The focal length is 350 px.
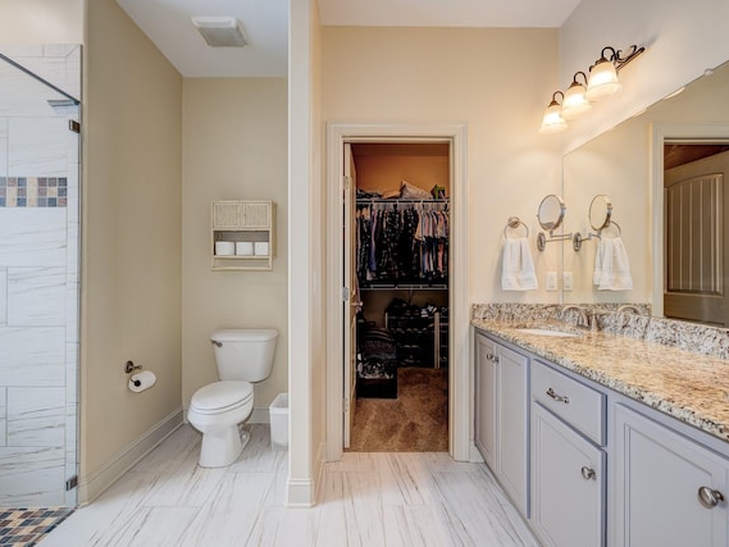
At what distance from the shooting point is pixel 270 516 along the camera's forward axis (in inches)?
65.8

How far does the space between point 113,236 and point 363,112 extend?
166 centimetres

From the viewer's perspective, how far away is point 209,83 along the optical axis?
2729mm

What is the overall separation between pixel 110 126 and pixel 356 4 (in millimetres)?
1586

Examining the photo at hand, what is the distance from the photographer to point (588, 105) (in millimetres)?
1888

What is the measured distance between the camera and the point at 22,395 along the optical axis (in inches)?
68.2

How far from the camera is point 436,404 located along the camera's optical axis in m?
3.13

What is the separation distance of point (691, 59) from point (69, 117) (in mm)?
2837

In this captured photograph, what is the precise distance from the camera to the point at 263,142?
8.93 ft

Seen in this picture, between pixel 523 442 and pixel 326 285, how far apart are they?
4.37 ft

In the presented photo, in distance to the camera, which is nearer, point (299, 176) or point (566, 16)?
point (299, 176)

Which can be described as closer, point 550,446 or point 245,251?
point 550,446

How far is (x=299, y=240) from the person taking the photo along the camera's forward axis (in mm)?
1752

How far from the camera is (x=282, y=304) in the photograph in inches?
107

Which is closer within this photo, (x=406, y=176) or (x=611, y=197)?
(x=611, y=197)

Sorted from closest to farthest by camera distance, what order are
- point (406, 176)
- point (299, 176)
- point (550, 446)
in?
1. point (550, 446)
2. point (299, 176)
3. point (406, 176)

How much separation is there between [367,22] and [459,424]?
103 inches

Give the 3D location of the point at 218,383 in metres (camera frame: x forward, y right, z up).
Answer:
(2.32, -0.97, -0.73)

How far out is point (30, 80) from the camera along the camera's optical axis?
5.71 ft

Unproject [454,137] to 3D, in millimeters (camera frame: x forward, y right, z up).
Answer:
(2241, 577, 875)

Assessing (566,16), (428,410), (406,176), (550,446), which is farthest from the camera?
(406,176)

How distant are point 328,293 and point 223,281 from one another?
1021 millimetres

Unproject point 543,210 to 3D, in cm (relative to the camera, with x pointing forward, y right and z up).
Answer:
(222, 115, 40)
